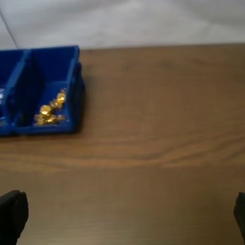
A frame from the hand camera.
Is the target, the tray at (75, 89), left or right of where the fingers are? Left, judging by the image.
Along the approach direction, how far must the gripper still advance to reach the tray at (75, 89)? Approximately 28.6 centimetres.
How far forward is the gold candies at (51, 107), measured from the fingertips along where the gripper points? I'd say 29.7 centimetres.
